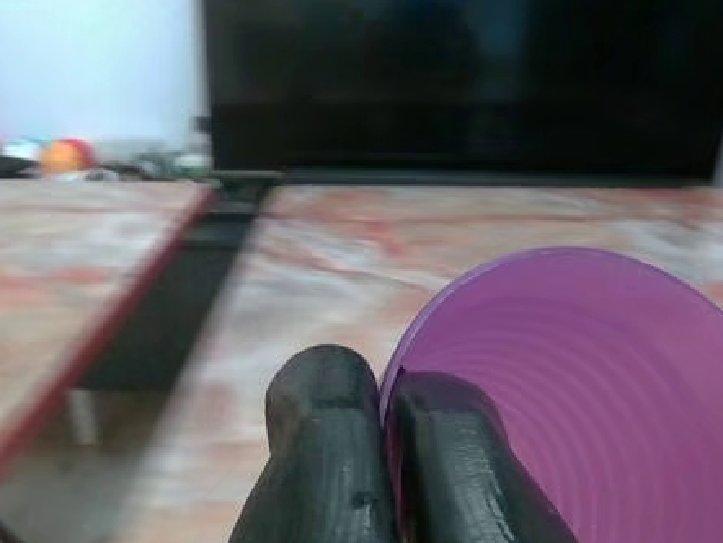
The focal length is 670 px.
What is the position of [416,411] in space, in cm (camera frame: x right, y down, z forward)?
(0.7, 1.7, 8.0)

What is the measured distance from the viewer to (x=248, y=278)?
2.110 ft

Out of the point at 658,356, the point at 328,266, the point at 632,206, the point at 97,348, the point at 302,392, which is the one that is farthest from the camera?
the point at 632,206

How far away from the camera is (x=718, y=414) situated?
0.123m

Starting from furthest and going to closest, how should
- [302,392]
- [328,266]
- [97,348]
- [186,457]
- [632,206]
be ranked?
[632,206]
[328,266]
[97,348]
[186,457]
[302,392]

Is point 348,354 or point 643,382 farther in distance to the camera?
point 643,382

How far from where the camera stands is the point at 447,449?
72 mm

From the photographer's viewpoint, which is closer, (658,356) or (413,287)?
(658,356)

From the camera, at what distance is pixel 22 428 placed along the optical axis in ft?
1.328

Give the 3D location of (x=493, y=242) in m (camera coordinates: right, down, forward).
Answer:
(0.150, -0.032, 0.777)

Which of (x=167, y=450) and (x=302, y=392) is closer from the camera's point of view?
(x=302, y=392)

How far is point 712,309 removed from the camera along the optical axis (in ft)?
0.398

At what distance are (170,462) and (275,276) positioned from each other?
294 millimetres

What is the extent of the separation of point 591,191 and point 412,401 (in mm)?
974

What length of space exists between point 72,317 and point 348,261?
277 millimetres

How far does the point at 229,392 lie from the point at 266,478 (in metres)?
0.390

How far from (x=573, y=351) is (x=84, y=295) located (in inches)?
21.53

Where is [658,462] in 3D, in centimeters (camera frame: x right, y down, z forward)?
(5.8, 3.8, 13.1)

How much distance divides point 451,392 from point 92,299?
22.11 inches

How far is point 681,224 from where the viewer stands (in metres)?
0.879

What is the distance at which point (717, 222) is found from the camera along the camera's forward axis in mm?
890

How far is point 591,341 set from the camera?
13.2 cm

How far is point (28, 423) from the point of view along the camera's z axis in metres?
0.413
